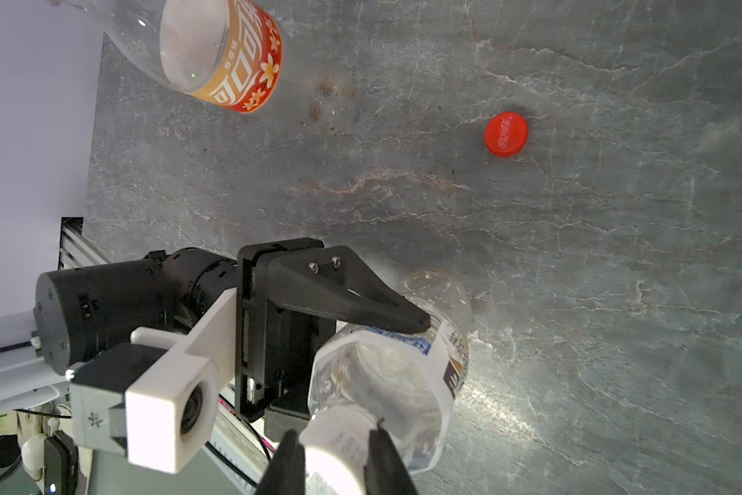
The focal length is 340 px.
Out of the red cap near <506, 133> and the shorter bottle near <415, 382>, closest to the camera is the shorter bottle.
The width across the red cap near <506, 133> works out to three centimetres.
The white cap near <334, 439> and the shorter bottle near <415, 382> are five centimetres apart.
